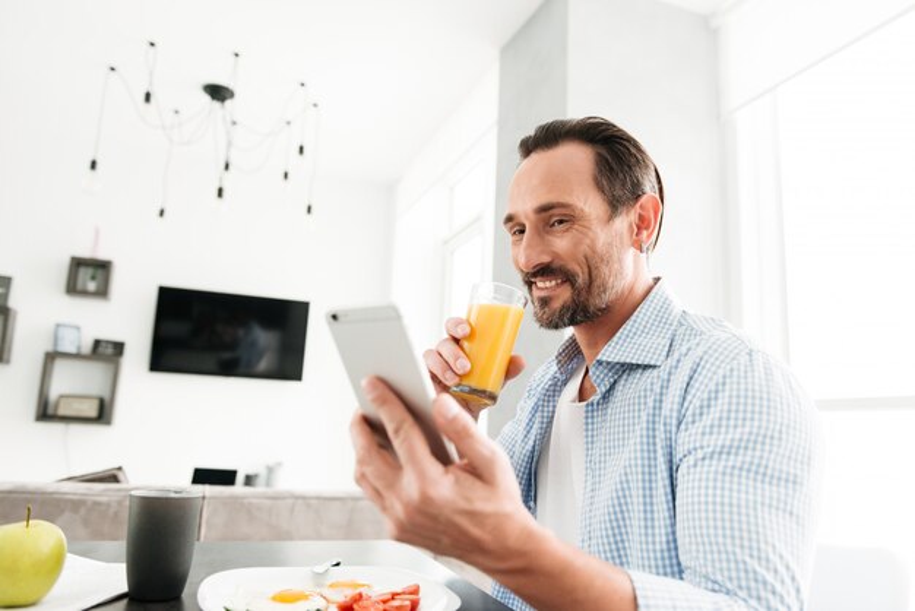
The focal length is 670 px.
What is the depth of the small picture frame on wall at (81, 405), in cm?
473.4
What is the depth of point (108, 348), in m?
4.891
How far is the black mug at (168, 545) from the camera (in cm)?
84.2
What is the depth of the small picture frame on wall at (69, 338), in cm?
477.3
